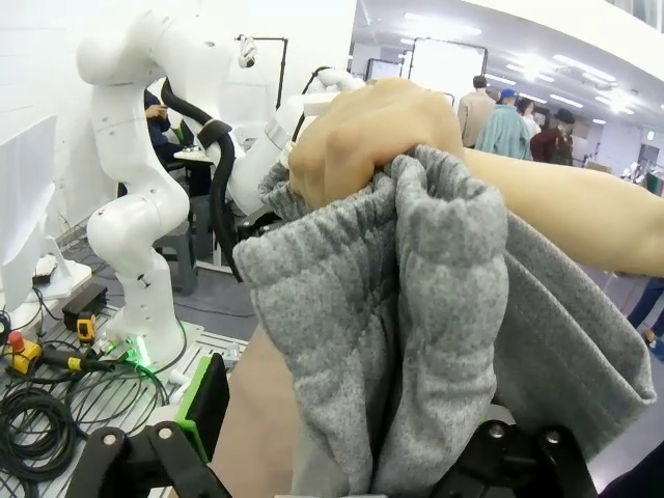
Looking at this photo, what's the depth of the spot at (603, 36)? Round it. 2.8 m.
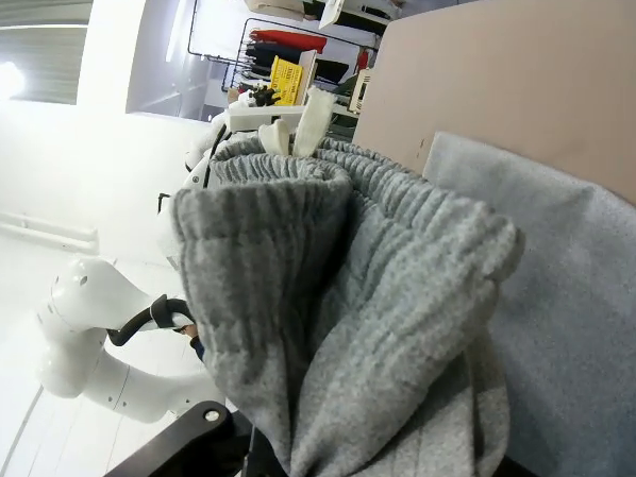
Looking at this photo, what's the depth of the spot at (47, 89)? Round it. 3.7 m.
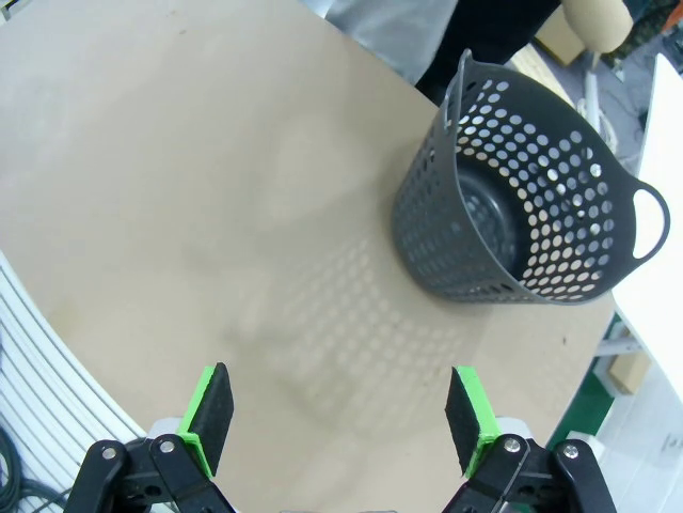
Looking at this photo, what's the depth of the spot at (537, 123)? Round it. 0.4 m.
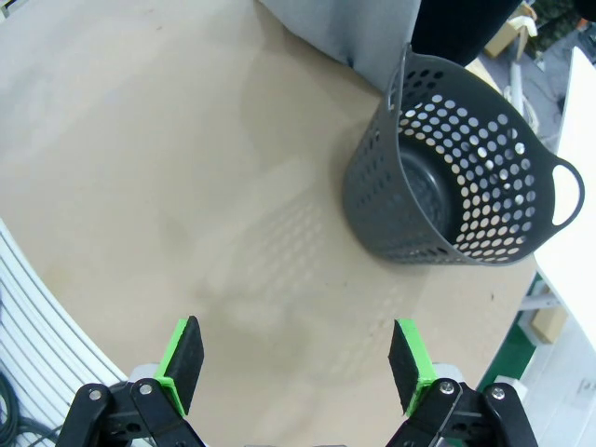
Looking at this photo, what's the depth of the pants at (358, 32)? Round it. 0.4 m.
